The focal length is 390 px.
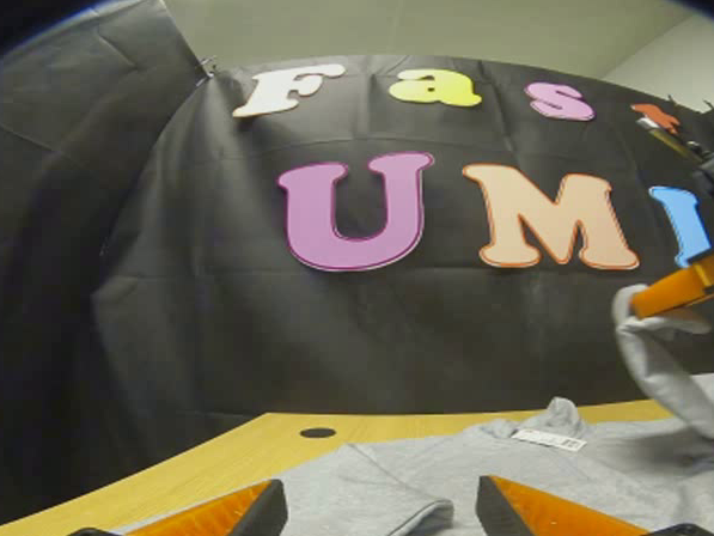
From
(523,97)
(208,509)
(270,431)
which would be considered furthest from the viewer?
(523,97)

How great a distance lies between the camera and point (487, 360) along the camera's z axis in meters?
0.645

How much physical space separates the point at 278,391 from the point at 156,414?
10.75 inches

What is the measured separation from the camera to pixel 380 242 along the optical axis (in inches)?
27.67

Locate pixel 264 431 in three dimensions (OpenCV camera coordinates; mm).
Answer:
(-145, 273, 516)

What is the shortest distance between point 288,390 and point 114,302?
430 millimetres

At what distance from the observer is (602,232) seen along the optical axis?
2.206 feet

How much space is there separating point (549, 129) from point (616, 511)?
867 mm

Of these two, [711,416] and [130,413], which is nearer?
[711,416]

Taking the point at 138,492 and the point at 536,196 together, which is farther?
the point at 536,196

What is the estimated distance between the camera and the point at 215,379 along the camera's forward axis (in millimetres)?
670

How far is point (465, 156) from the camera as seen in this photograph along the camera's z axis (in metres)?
0.750

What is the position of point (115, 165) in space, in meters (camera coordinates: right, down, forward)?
(-0.539, -0.290, 0.714)

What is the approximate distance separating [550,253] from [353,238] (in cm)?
37.8

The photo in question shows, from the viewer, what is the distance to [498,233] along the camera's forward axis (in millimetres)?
686

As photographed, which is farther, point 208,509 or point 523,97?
point 523,97

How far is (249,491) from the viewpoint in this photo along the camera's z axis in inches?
4.58

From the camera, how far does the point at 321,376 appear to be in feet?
2.160

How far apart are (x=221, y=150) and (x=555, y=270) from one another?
2.481ft

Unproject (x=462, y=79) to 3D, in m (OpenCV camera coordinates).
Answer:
(0.241, -0.548, 0.826)

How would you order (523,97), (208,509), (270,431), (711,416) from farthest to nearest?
(523,97)
(270,431)
(711,416)
(208,509)

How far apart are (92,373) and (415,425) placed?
2.217 ft

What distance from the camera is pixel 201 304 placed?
70.6cm
